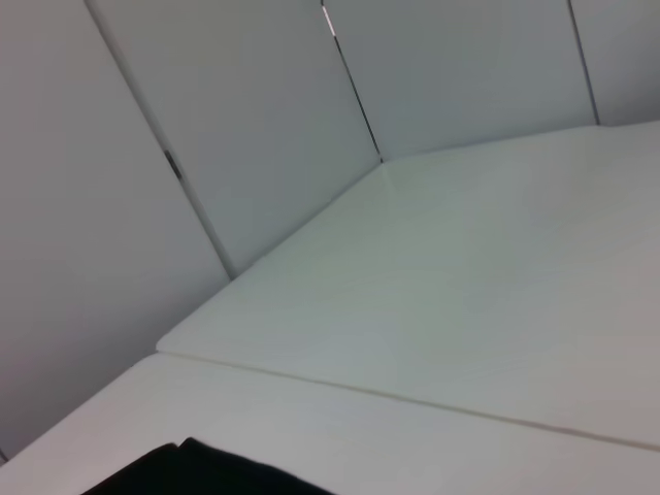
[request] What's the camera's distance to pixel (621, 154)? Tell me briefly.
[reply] Close to 80cm.
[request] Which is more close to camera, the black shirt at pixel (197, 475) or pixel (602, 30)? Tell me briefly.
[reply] The black shirt at pixel (197, 475) is the nearer one.
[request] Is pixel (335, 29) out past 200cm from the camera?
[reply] No.
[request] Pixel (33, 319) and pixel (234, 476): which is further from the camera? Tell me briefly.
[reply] Pixel (33, 319) is more distant.
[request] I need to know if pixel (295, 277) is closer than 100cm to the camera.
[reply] Yes.
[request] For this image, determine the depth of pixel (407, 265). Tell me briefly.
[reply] 75cm.
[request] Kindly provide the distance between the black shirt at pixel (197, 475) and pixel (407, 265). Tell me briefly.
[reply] I get 34cm.
